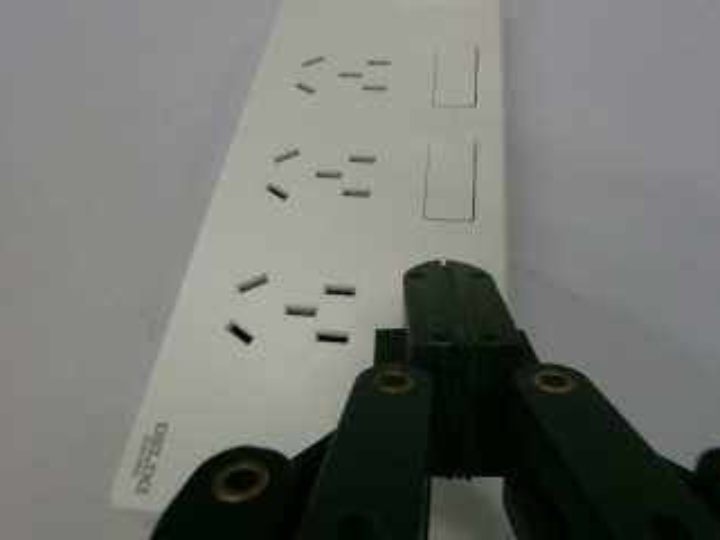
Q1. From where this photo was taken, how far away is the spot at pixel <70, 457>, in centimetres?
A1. 13.8

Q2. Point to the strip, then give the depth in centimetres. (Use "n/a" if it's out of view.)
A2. <307, 226>, 13.7 cm

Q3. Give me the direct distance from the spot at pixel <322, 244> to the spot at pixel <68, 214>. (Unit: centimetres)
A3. 10.7

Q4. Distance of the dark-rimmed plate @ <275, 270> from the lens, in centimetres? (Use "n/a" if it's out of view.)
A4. n/a

